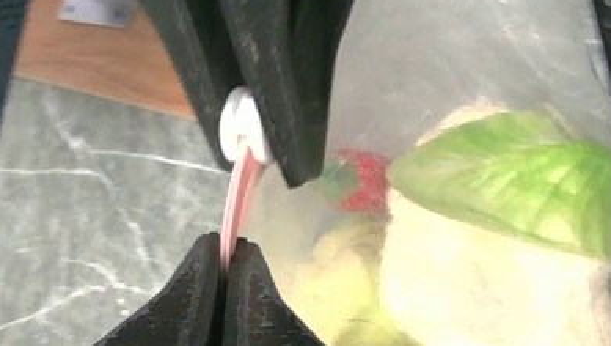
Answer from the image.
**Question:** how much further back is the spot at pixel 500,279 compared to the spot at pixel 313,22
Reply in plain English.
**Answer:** The spot at pixel 500,279 is farther by 0.052 metres.

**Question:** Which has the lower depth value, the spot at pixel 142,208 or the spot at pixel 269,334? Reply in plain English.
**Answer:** Pretty sure it's the spot at pixel 269,334.

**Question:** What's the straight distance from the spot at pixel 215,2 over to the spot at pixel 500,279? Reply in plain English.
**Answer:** 0.108 metres or so.

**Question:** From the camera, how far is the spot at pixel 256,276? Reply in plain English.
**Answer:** About 0.117 metres.

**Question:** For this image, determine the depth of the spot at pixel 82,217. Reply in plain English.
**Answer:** Looks like 0.572 metres.

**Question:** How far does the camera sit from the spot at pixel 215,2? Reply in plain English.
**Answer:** About 0.124 metres from the camera.

